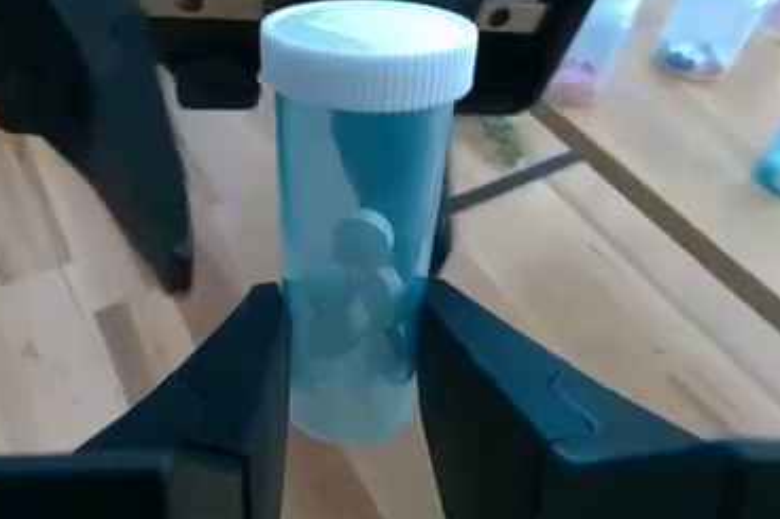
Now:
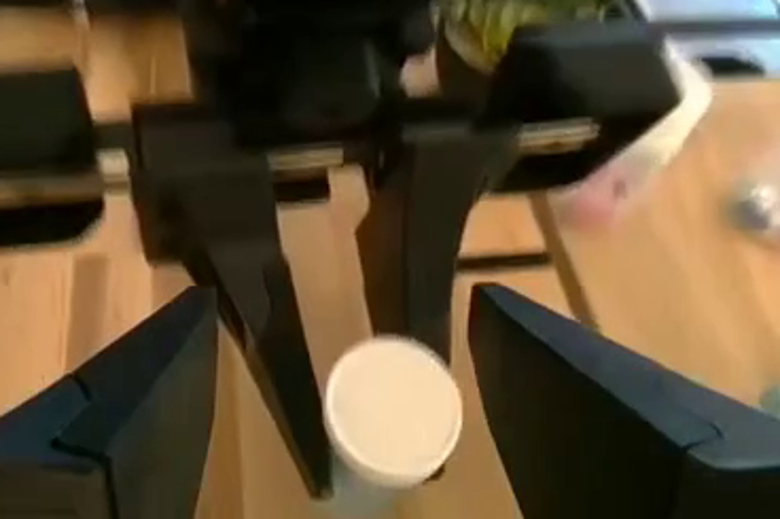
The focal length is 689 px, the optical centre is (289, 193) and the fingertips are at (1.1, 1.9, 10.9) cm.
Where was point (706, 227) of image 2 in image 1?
[656, 81]
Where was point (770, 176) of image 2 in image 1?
[680, 34]
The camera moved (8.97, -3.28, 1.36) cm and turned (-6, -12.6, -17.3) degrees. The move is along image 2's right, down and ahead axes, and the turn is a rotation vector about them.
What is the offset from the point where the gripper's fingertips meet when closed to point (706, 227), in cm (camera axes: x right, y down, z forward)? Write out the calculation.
Match in image 1: (656, 81)
Lens distortion: small
Without the rotation = (656, 81) rotated by (6, 12.6, 17.3) degrees = (920, 143)
Disparity in x = 920 - 706 = 214 px
Pixels from centre = 920 - 289 = 631 px
Depth = (focal length * move right - pixels from centre * move ahead) / disparity = (689 * 8.97 - 631 * 1.36) / 214 = (6180.33 - 858.16) / 214 = 5322.17 / 214 = 24.9 cm
Right of the camera = (x - centre x) * depth / focal length = (706 - 289) * 24.9 / 689 = 15.1 cm
Down from the camera = (y - centre y) * depth / focal length = (227 - 193) * 24.9 / 689 = 1.2 cm
Offset = (right, down, depth) - fingertips = (15.1, 1.2, 24.9) - (1.1, 1.9, 10.9) = (14.0, -0.7, 14.0) cm
Between the fingers? no
